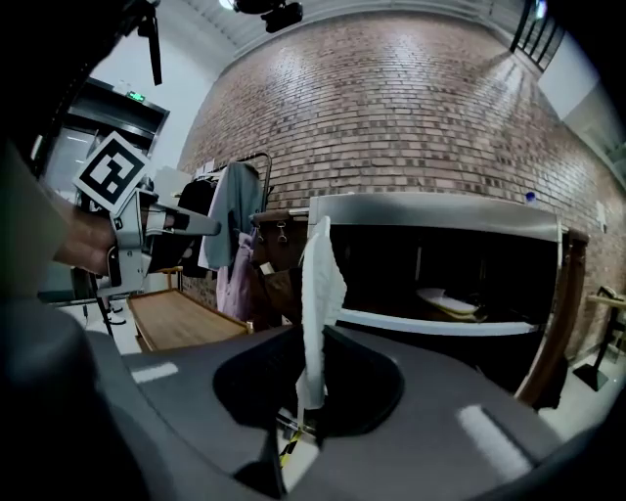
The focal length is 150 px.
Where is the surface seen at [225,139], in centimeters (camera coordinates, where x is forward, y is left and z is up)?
(130.1, 101.5, 126.8)

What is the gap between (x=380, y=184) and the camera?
0.752 m

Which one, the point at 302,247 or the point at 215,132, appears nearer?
the point at 302,247

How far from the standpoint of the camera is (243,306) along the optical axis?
63.3 centimetres

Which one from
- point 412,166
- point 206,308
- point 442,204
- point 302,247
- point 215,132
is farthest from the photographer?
point 215,132

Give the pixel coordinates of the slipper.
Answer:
(322, 295)

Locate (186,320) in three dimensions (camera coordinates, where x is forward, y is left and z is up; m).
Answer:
(0.415, 0.475, -0.260)

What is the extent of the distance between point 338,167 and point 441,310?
88.6cm

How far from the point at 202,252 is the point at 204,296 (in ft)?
3.726

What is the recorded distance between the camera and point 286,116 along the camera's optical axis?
39.54 inches

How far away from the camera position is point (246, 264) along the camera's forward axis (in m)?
0.673

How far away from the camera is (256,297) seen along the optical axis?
506 millimetres

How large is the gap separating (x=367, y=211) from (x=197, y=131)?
3.134 m

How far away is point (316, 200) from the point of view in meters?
0.385

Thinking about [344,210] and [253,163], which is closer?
[344,210]

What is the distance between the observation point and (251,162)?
3.669ft

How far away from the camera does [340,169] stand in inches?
32.97

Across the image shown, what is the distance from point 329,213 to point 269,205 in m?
0.786
